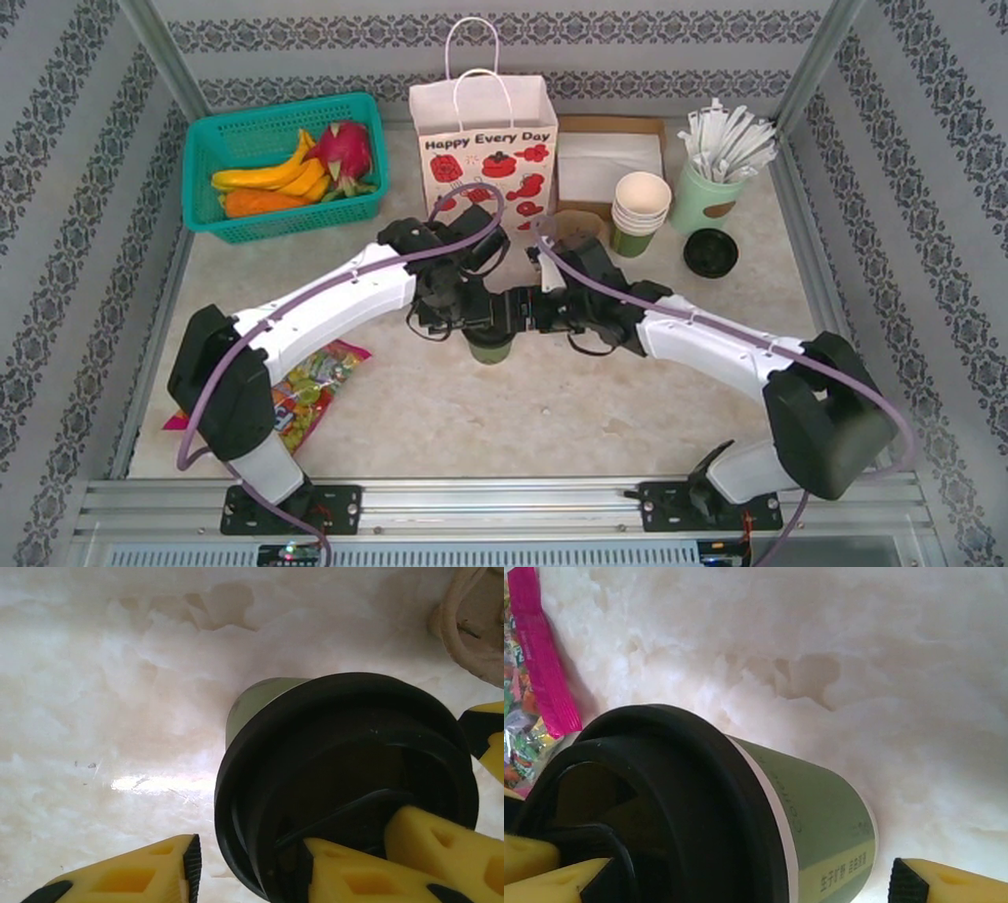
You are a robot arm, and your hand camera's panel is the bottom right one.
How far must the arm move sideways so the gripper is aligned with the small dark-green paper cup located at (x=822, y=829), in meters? From here, 0.018 meters right.
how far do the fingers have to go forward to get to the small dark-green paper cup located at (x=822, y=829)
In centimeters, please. 1.9 centimeters along the approach axis.
